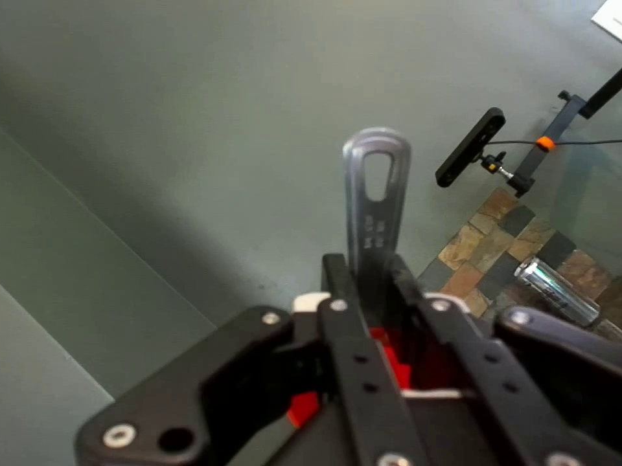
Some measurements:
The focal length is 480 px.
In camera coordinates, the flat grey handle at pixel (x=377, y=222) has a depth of 0.157 meters.
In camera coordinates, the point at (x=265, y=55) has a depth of 1.057 meters.
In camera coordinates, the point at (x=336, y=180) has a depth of 1.049 meters.
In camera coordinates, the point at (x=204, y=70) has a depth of 1.074 meters.
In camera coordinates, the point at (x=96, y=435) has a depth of 0.078 meters.
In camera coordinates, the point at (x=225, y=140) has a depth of 1.072 meters.
